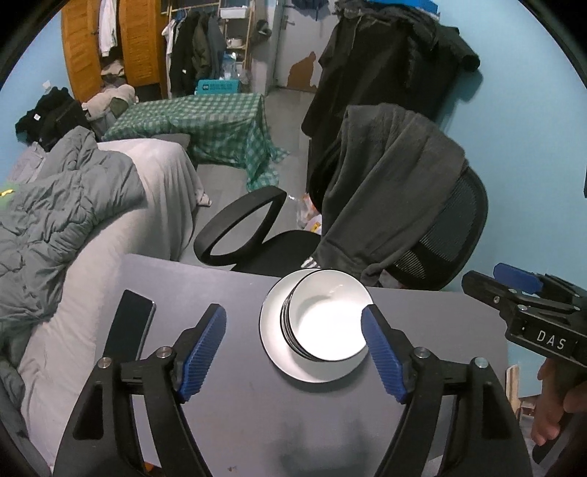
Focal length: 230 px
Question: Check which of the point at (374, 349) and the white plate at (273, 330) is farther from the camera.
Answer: the white plate at (273, 330)

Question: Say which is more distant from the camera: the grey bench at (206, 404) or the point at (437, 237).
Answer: the point at (437, 237)

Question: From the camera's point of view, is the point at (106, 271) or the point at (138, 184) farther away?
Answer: the point at (138, 184)

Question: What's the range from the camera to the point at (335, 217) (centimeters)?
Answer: ~57.1 centimeters

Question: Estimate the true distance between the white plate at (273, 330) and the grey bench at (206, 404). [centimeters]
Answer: ~15.4 centimeters

